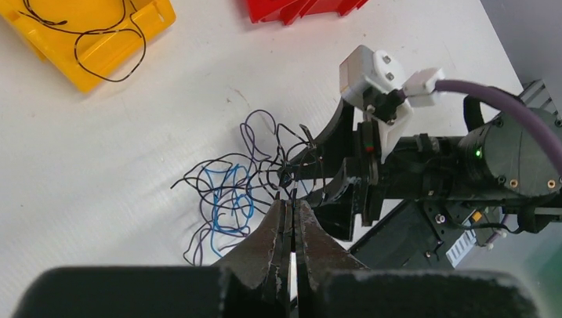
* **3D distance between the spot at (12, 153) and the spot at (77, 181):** 0.055m
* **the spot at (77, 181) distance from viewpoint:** 0.325m
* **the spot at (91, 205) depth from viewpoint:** 0.327m
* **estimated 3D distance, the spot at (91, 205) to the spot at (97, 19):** 0.183m
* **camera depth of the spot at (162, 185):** 0.352m
